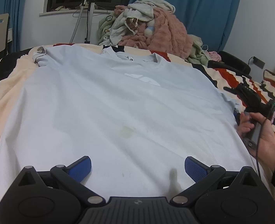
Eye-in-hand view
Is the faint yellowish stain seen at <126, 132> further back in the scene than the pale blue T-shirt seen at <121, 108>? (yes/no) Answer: No.
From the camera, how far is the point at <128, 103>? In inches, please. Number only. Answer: 10.8
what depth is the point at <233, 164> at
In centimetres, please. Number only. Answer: 21.6
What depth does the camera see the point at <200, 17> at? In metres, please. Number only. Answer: 1.473
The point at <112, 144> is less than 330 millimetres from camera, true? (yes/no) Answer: Yes.
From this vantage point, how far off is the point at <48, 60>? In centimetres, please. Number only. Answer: 34.3
